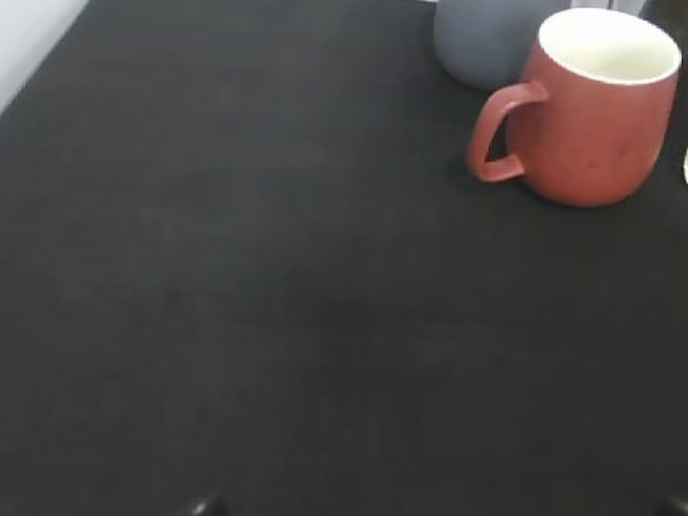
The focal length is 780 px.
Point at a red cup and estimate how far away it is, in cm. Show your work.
Pixel: (590, 102)
Opposite edges: (512, 85), (666, 128)
Size in pixels = √((666 − 512)² + (128 − 85)²) = 160 px
Actual size ≈ 9.1 cm
Depth = focal length × actual size ÷ size in pixels = 780 × 9.1 ÷ 160 = 44.4 cm
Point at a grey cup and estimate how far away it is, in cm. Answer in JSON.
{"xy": [486, 29], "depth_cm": 49.8}
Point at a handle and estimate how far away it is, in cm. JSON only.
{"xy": [521, 94], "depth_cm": 41.4}
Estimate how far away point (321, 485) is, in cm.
31.4
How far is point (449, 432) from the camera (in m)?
0.34
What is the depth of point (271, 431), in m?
0.33
